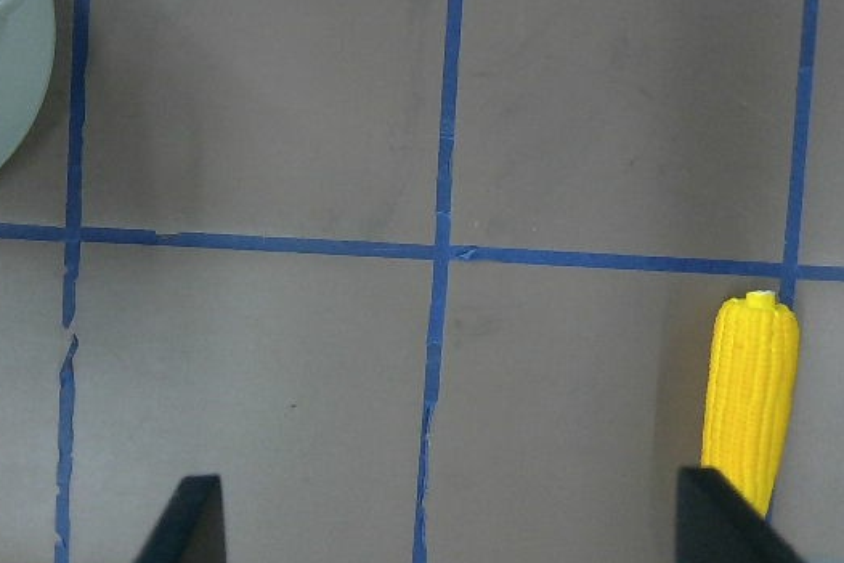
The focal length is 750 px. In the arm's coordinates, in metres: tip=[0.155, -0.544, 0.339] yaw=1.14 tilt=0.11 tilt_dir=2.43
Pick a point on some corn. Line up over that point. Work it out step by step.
Corn: at (750, 395)
Where the gripper would land: (397, 307)
Offset right in the picture ~ 0.219 m
Offset up in the picture ~ -0.056 m
Picture right, in the arm's axes = (cos(yaw), sin(yaw)) = (cos(1.14), sin(1.14)) = (0.418, 0.909)
Picture up, in the arm's axes = (-sin(yaw), cos(yaw)) = (-0.909, 0.418)
Move = offset right * picture right + offset up * picture up = 0.219 * (0.418, 0.909) + (-0.056) * (-0.909, 0.418) = (0.142, 0.176) m
Goal = tip + move = (0.155, -0.544) + (0.142, 0.176) = (0.297, -0.368) m
Length of the move = sqrt(0.142**2 + 0.176**2) = 0.226 m
Lined up before the move (within 0.02 m)? 0.226 >= 0.02, so no
